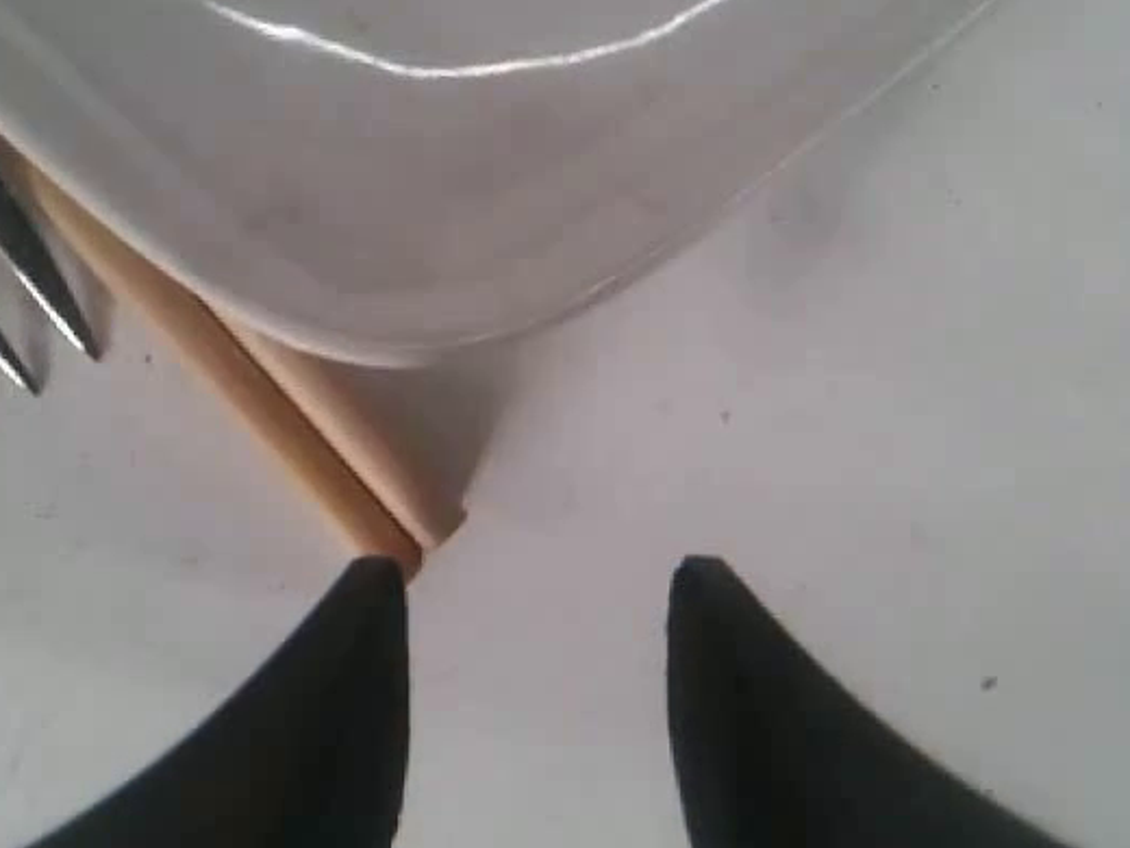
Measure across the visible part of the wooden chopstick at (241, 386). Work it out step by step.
Real size: about 6.9 cm
Edge pixels: (29, 161), (415, 570)
Size in the image = sqrt((415 - 29)^2 + (570 - 161)^2) = 562 px
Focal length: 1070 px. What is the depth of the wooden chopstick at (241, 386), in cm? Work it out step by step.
Distance from the camera = focal length * real size / size in the image = 1070 * 6.9 / 562 = 13.1 cm
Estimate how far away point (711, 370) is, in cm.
15.2
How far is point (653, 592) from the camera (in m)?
0.149
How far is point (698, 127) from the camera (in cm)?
15.1
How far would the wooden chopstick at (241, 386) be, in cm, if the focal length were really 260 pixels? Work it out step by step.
Distance from the camera = focal length * real size / size in the image = 260 * 6.9 / 562 = 3.2 cm
